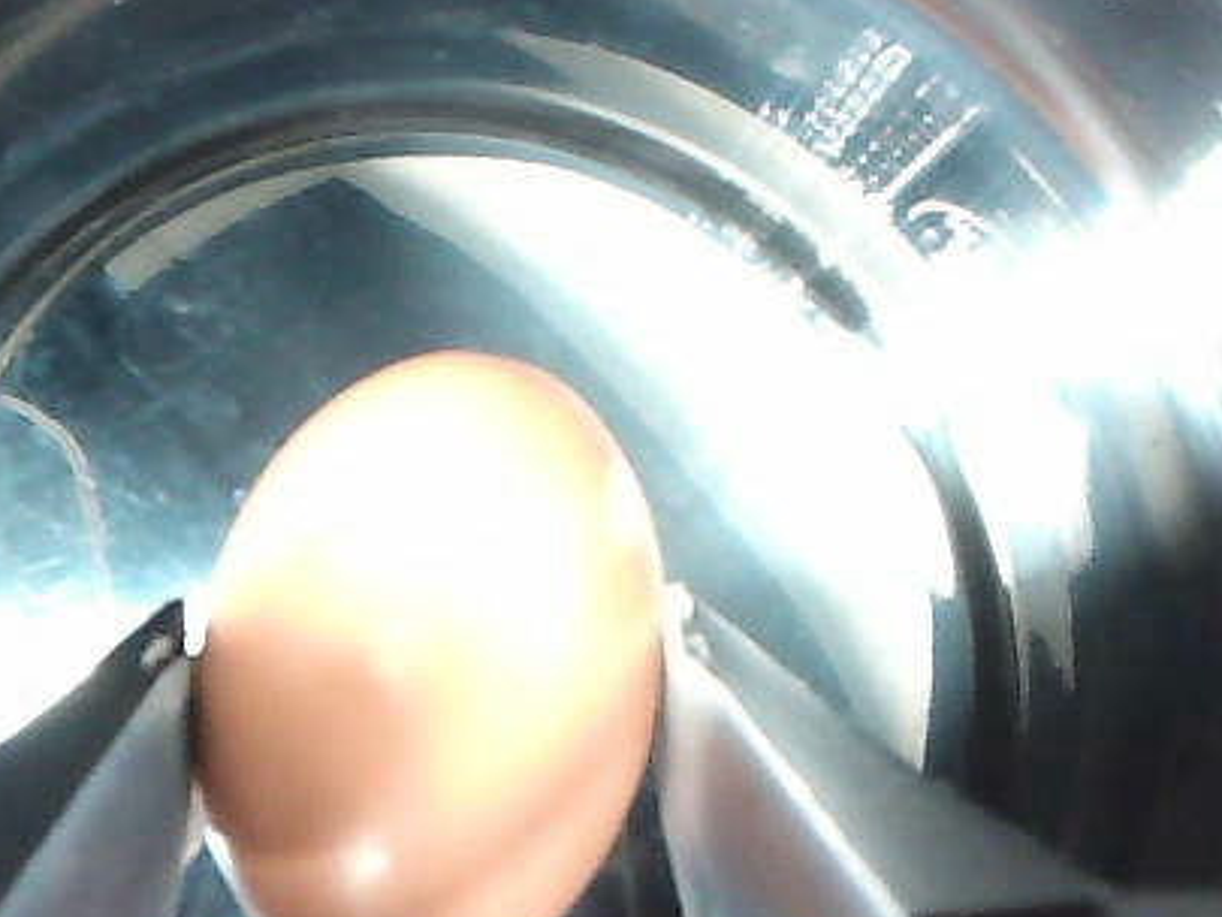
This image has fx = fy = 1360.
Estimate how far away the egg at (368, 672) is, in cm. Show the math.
Actual span ≈ 3.9 cm
Edge pixels: (201, 660), (655, 694)
Apparent span = √((655 − 201)² + (694 − 660)²) = 455 px
Distance from the camera = focal length × actual span ÷ apparent span = 1360 × 3.9 ÷ 455 = 11.7 cm
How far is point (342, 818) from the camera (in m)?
0.106
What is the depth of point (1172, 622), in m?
0.140
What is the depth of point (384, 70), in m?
0.170
